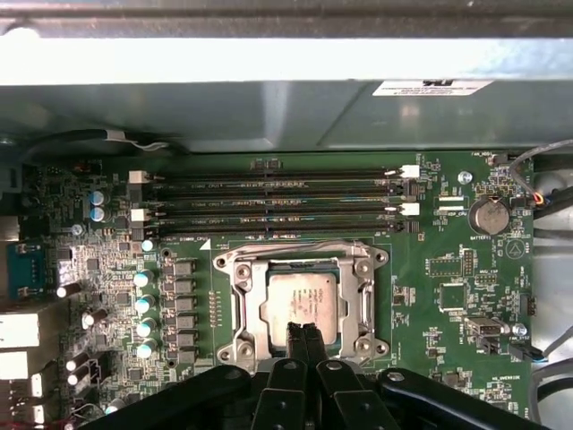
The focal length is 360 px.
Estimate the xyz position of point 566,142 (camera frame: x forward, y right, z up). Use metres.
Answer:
(0.176, 0.141, 0.039)

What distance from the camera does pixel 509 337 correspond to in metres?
0.221

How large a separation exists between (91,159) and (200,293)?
101mm

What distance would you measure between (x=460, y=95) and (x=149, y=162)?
16.6 cm

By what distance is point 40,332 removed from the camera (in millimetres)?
182

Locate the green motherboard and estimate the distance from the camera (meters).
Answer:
[448, 270], 0.218 meters

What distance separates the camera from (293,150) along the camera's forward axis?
8.26 inches

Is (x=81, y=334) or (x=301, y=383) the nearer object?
(x=301, y=383)

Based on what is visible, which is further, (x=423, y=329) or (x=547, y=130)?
(x=423, y=329)

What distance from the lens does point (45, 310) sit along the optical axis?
0.187 meters

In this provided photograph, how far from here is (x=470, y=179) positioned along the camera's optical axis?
0.214 metres

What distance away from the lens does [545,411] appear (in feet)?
0.777

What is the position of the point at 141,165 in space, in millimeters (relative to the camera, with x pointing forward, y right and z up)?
(207, -84, 33)

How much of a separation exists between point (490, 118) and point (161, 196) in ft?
0.552

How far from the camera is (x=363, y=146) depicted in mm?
202

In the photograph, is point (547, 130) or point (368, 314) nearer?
point (547, 130)

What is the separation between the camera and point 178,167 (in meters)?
0.208

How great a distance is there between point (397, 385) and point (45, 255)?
205 millimetres
